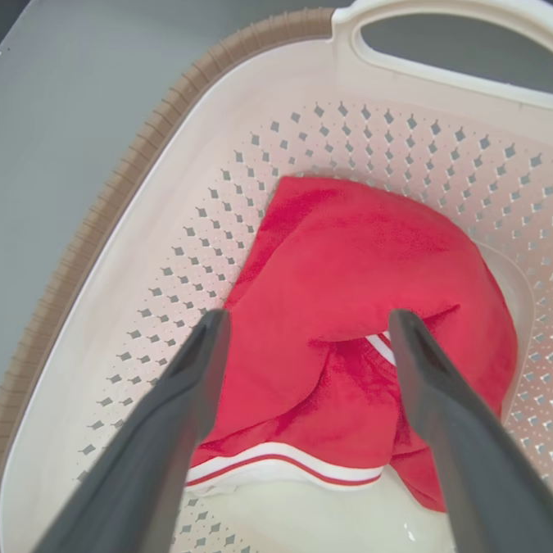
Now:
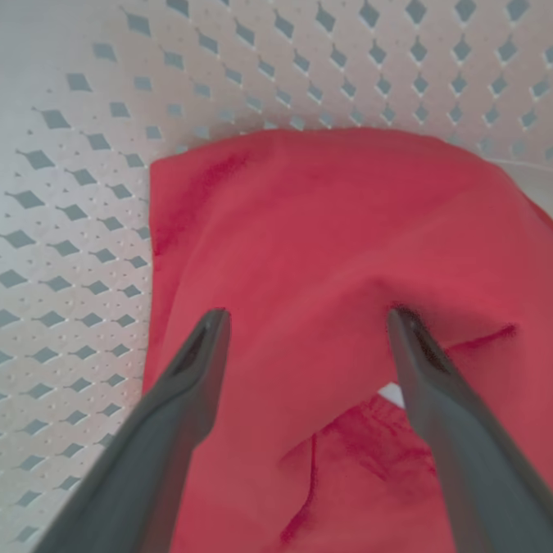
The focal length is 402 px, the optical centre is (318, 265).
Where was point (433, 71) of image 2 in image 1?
[457, 185]
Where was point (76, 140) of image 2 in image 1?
[263, 154]
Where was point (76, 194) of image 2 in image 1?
[246, 180]
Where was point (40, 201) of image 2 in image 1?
[231, 178]
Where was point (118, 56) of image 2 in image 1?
[307, 124]
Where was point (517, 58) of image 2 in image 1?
[497, 193]
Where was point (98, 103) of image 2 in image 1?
[284, 141]
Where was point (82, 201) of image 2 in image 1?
[246, 185]
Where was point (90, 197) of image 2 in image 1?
[251, 184]
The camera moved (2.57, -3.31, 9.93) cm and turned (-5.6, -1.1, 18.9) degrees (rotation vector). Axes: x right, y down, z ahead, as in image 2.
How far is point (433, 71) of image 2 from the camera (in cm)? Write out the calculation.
In image 1: (457, 185)
Lens distortion: small
Without the rotation = (457, 185) rotated by (5.6, 1.1, -18.9) degrees = (429, 99)
Disparity in y = 99 - 71 = 28 px
Pixels from centre = 99 - 265 = -166 px
Depth = (focal length * move down - pixels from centre * move ahead) / disparity = (402 * (-3.31) - (-166) * 9.93) / 28 = (-1330.62 - (-1648.38)) / 28 = 317.76 / 28 = 11.3 cm
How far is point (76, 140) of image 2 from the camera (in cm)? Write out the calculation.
In image 1: (263, 154)
Lens distortion: small
Without the rotation = (263, 154) rotated by (5.6, 1.1, -18.9) degrees = (229, 135)
Disparity in x = 229 - 76 = 153 px
Pixels from centre = 229 - 318 = -89 px
Depth = (focal length * move right - pixels from centre * move ahead) / disparity = (402 * 2.57 - (-89) * 9.93) / 153 = (1033.14 - (-883.77)) / 153 = 1916.91 / 153 = 12.5 cm
